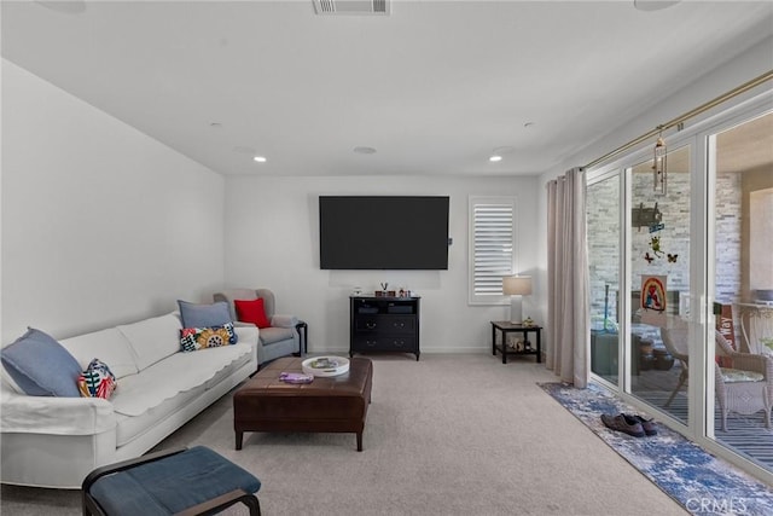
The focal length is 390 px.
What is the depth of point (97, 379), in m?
2.512
